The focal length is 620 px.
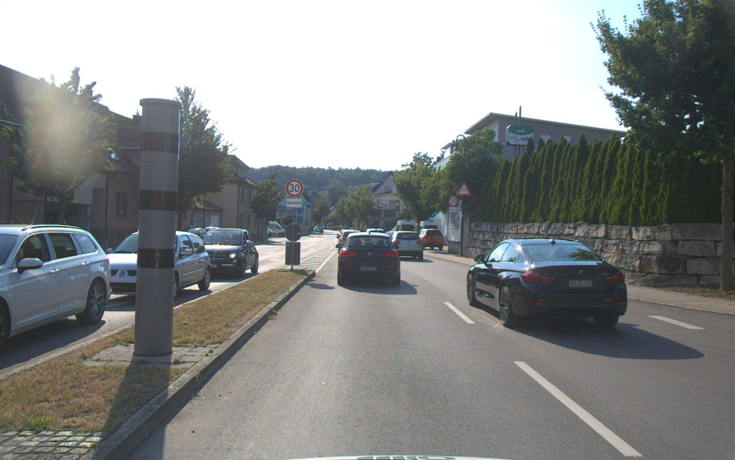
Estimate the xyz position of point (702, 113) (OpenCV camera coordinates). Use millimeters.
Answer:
(7311, -2388, 13727)

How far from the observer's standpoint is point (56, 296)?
824 centimetres

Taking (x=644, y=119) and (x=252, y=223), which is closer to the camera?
(x=644, y=119)

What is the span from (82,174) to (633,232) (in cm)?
2551

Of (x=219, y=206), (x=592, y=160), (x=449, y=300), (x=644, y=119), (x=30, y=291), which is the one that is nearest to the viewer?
(x=30, y=291)

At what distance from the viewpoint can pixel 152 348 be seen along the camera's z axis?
662 cm

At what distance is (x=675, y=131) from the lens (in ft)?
47.1

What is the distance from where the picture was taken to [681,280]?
17045 millimetres

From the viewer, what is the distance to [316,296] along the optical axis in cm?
1413

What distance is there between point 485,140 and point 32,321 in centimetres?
3266

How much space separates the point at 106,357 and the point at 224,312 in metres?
3.48

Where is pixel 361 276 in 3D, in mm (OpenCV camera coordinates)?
(-316, 1250, 16315)

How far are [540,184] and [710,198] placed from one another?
10646 millimetres

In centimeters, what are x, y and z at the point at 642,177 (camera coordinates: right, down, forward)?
(857, -147, 1969)

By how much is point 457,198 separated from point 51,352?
30983 millimetres

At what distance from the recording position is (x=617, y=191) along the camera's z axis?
68.3 feet

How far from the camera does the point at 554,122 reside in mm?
56062

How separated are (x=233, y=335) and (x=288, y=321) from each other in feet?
7.20

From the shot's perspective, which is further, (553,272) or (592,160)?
(592,160)

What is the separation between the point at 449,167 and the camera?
124ft

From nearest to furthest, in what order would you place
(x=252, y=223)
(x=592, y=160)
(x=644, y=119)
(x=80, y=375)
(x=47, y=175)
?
(x=80, y=375) < (x=644, y=119) < (x=592, y=160) < (x=47, y=175) < (x=252, y=223)

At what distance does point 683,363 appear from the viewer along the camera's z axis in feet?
24.1

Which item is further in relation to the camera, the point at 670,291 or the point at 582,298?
the point at 670,291
